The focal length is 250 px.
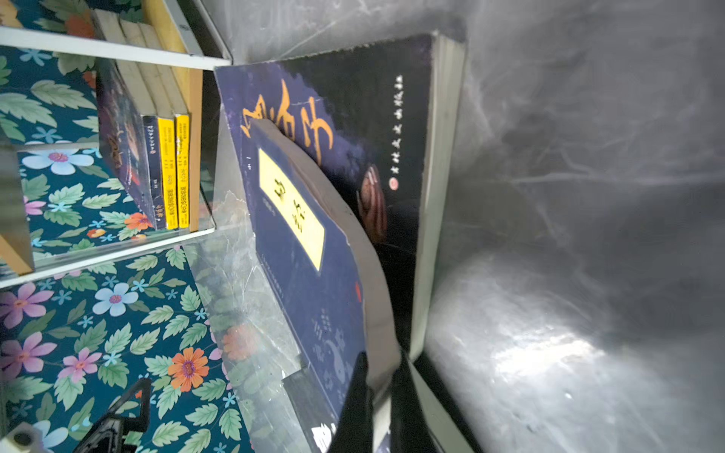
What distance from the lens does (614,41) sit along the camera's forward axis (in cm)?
7.2

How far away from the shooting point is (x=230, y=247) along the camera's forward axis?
40.3cm

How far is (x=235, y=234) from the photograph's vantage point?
0.37 meters

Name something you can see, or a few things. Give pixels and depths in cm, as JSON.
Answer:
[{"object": "yellow title label", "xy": [304, 224], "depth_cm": 14.4}, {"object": "dark portrait-cover book", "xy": [372, 129], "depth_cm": 11.7}]

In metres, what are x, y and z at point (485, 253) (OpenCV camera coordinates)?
(0.046, 0.014, 0.111)

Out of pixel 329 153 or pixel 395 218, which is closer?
pixel 395 218

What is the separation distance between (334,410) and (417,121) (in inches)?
6.71

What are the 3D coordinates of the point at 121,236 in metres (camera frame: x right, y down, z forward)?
(-0.759, 0.050, 0.751)

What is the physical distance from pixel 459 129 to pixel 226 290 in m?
0.52

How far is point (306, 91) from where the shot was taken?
0.15m

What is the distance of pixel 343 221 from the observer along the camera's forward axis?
0.12 meters

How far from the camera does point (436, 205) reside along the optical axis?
114mm

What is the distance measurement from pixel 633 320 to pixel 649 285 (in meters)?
0.01

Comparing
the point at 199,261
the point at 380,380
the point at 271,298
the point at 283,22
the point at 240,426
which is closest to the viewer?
the point at 380,380

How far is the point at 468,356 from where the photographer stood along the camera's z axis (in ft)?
0.42

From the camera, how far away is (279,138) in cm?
16.2

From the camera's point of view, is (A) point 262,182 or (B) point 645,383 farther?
(A) point 262,182

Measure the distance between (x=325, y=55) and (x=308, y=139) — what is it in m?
0.05
